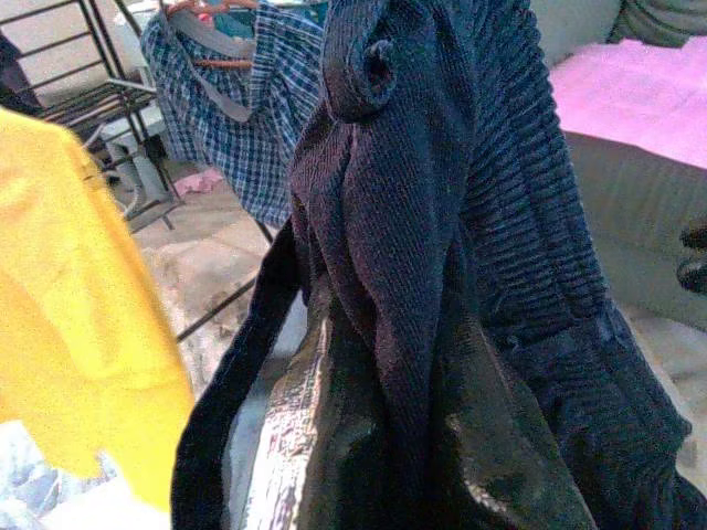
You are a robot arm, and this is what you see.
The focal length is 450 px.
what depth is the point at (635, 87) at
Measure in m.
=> 0.755
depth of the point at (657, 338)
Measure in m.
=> 0.898
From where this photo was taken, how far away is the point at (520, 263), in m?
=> 0.115
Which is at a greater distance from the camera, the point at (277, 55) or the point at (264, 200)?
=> point at (264, 200)
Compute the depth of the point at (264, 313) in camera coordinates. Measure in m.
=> 0.104
